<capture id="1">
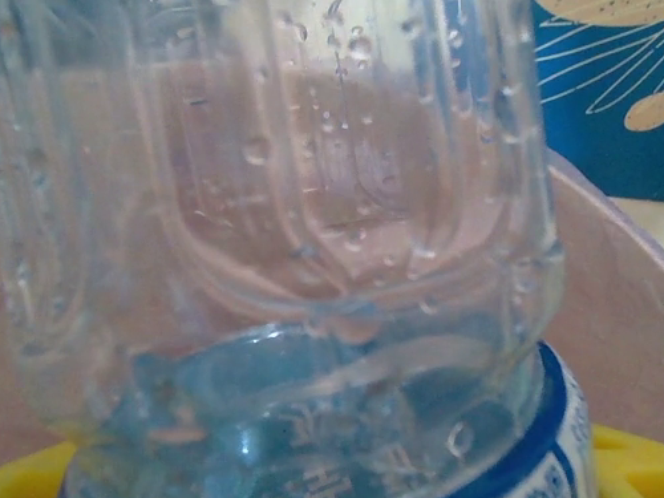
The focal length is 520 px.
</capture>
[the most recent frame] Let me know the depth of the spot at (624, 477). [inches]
It's about 2.6 inches away.
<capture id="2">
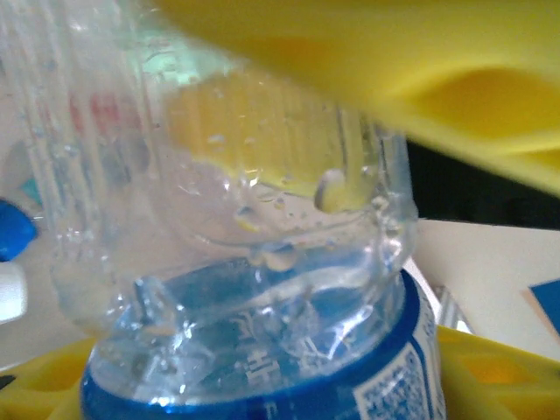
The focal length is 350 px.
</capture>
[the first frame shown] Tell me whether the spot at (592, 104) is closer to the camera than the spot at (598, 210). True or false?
False
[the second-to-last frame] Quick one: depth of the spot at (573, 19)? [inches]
About 12.3 inches from the camera.
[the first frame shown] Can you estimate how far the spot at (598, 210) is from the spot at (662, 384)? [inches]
That's roughly 2.3 inches.
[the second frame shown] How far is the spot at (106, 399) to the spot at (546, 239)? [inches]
Just about 26.7 inches.
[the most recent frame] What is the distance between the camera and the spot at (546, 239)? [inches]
Maybe 21.8 inches.
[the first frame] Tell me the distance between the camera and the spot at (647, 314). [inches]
Looks like 6.3 inches.
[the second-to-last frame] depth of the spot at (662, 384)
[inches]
Roughly 6.1 inches.
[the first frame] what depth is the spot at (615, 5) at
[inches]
The spot at (615, 5) sits about 12.1 inches away.
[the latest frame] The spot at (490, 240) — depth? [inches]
About 23.4 inches.
